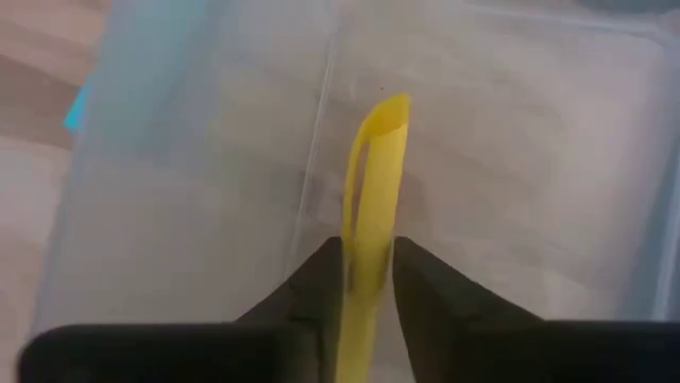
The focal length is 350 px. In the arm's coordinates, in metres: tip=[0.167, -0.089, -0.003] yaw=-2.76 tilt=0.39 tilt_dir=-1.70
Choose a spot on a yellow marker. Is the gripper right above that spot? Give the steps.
Yellow marker: pixel (370, 202)
Where the gripper would land: (364, 248)
Gap right in the image ≈ 0.003 m
Gap up in the image ≈ 0.015 m
Image right, in the arm's axes = (cos(yaw), sin(yaw)) = (cos(-2.76), sin(-2.76)) = (-0.928, -0.372)
Image up, in the arm's axes = (-sin(yaw), cos(yaw)) = (0.372, -0.928)
Move = gap right × image right + gap up × image up = 0.003 × (-0.928, -0.372) + 0.015 × (0.372, -0.928) = (0.003, -0.015) m
New position = tip + move = (0.167, -0.089) + (0.003, -0.015) = (0.170, -0.104) m
Length of the move = √(0.003² + (-0.015)²) = 0.015 m
Lined up (within 0.02 m)? 0.015 < 0.02, so yes
